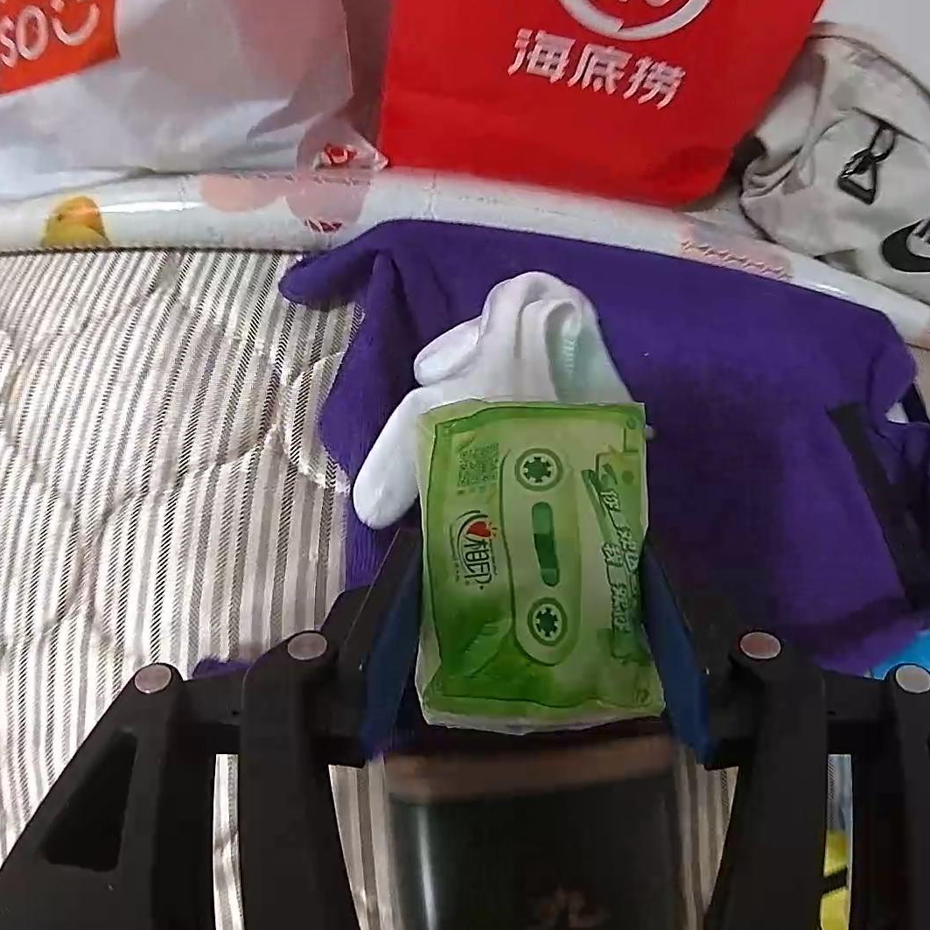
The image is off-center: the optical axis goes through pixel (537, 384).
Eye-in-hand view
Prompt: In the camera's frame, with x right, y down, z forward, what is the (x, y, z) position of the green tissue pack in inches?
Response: (0.0, 0.7, 4.4)

